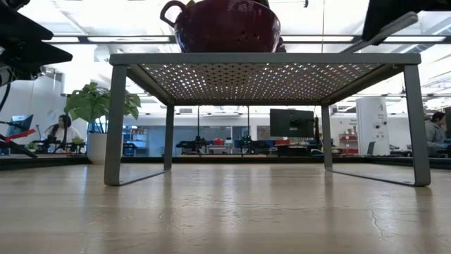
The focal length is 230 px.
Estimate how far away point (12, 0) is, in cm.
34.7
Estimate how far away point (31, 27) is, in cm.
29.9
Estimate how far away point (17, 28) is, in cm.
29.2
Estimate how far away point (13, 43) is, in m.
0.35
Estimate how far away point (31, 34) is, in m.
0.30
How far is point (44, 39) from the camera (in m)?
0.31
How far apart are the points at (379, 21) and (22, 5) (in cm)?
51.8
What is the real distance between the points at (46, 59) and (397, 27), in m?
0.49
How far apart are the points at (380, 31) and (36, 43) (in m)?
0.49
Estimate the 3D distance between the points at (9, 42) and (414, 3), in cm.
54.2
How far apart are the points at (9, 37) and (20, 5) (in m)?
0.12
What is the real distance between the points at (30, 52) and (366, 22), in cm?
48.0
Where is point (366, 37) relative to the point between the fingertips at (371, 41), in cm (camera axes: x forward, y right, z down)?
-0.3, -0.8, -0.5
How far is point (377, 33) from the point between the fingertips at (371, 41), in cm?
1.3
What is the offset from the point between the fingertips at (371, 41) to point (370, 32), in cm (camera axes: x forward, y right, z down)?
-0.9, -0.6, -0.8
